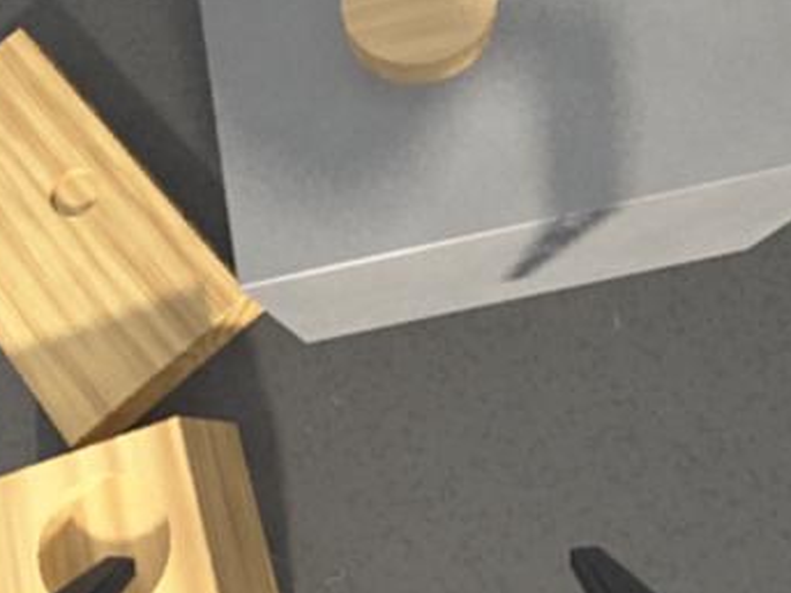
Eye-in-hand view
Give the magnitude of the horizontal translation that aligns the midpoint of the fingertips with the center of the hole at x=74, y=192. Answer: around 0.159 metres
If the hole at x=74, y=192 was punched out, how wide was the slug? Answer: around 0.019 metres
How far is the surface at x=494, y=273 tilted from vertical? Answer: around 0°
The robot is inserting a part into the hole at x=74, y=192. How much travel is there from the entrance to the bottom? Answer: around 0.003 metres
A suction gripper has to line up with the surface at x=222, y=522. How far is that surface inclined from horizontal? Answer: around 90°
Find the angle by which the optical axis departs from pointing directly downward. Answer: around 17°
